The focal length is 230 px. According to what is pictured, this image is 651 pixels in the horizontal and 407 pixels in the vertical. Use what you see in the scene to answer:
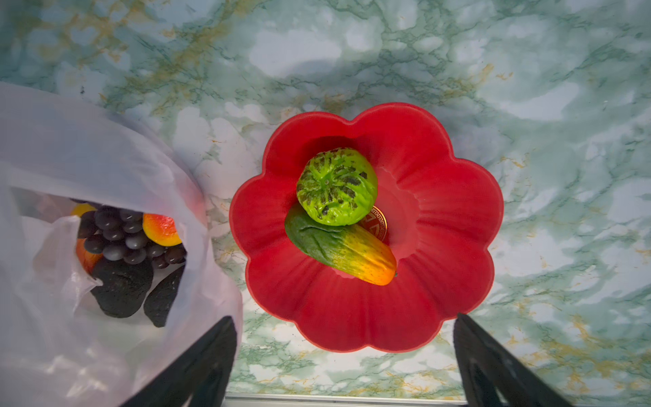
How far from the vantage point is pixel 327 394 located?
370 mm

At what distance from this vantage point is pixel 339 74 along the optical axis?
21.2 centimetres

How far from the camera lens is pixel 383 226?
260mm

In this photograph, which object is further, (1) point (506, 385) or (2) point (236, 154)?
(2) point (236, 154)

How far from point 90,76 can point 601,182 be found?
526 mm

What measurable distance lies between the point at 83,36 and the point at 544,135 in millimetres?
451

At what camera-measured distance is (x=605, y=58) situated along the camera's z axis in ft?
0.63

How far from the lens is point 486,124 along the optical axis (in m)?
0.22

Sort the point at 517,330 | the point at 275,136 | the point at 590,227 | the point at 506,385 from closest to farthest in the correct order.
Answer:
the point at 506,385, the point at 275,136, the point at 590,227, the point at 517,330

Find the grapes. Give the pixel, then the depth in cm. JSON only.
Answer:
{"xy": [119, 232], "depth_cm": 23.2}

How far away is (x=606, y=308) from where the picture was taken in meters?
0.27

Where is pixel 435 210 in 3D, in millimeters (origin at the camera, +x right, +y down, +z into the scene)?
(96, 12, 237)

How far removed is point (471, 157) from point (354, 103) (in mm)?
127

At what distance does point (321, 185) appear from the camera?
187 millimetres

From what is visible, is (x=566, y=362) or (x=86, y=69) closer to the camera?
(x=86, y=69)

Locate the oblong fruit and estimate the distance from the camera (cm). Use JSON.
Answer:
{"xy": [341, 247], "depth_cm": 21.9}

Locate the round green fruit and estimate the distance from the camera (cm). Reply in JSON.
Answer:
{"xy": [336, 187], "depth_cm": 17.9}

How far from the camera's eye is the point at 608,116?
0.21 m

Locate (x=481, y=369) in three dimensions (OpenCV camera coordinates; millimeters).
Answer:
(47, 55, 78)
